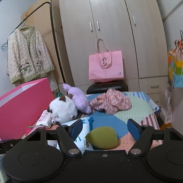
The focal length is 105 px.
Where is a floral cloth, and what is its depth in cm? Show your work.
Location: (110, 103)
Edges: (99, 111), (125, 95)
Apparent size = sqrt((125 - 99)^2 + (111 - 95)^2) = 31 px
Real size ≈ 8.2 cm
Distance from the camera = focal length * real size / apparent size = 105 * 8.2 / 31 = 27.8 cm
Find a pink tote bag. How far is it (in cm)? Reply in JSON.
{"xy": [105, 67], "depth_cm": 90.6}
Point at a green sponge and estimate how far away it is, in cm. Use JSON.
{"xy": [102, 138], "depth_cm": 16.2}
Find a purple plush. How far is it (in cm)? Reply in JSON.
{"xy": [78, 98], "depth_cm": 27.6}
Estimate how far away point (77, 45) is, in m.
0.958
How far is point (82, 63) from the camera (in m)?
1.034
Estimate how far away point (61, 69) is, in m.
0.868
